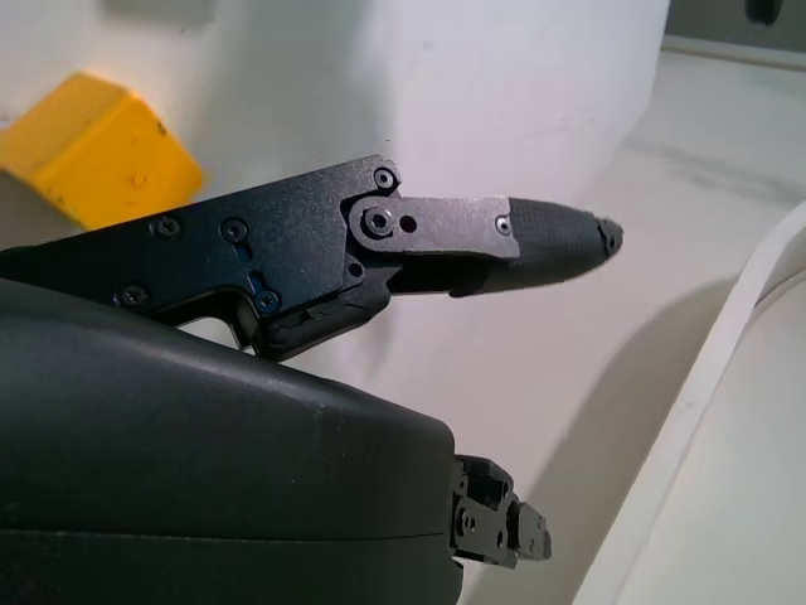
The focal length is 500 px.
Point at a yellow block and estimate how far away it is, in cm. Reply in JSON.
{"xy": [95, 150], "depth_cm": 17.5}
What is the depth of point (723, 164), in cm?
107.2
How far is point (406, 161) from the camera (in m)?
0.395
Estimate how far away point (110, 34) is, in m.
0.203
